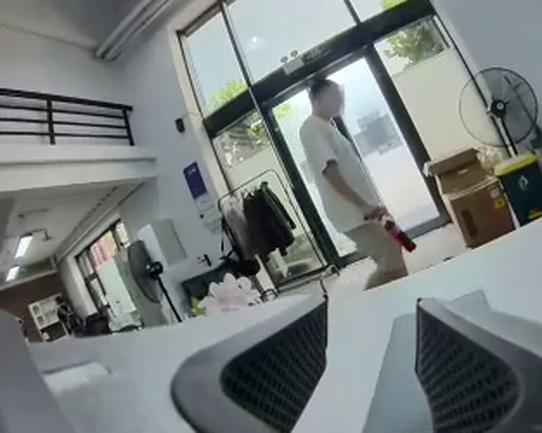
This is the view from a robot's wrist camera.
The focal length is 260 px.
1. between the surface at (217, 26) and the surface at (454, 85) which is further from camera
the surface at (217, 26)
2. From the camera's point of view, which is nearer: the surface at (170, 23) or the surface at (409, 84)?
the surface at (409, 84)
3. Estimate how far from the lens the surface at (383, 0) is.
2.38 meters
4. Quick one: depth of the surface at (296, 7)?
2.96 meters
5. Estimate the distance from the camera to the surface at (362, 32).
2.56 meters
